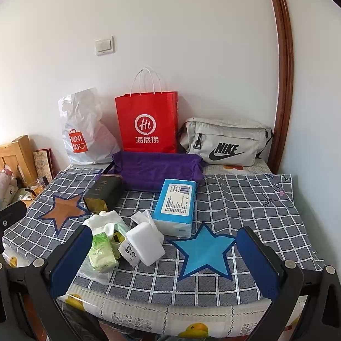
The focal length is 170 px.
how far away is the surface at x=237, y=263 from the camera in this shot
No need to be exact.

31 cm.

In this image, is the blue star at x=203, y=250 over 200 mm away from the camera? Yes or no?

Yes.

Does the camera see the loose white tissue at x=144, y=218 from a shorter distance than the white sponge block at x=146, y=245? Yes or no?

No.

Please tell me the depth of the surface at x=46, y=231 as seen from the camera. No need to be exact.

38 cm.

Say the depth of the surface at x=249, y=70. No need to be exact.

60 cm.

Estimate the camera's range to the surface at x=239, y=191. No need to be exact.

53 cm.

